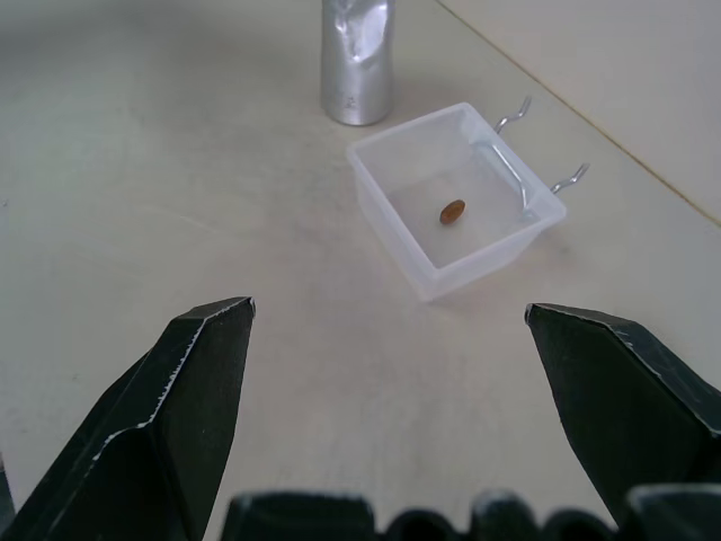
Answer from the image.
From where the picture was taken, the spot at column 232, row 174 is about 38 cm away.
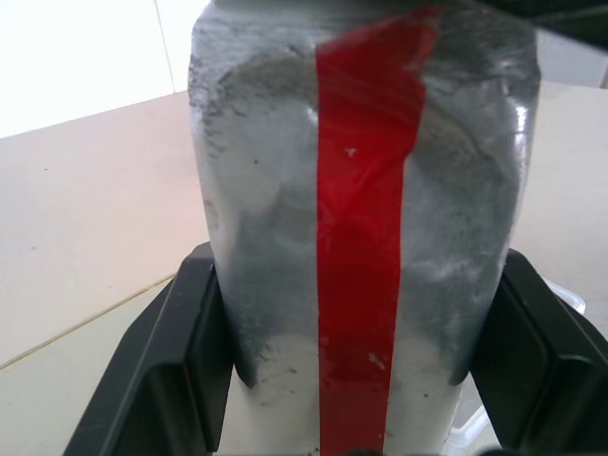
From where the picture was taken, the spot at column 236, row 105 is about 6 cm away.
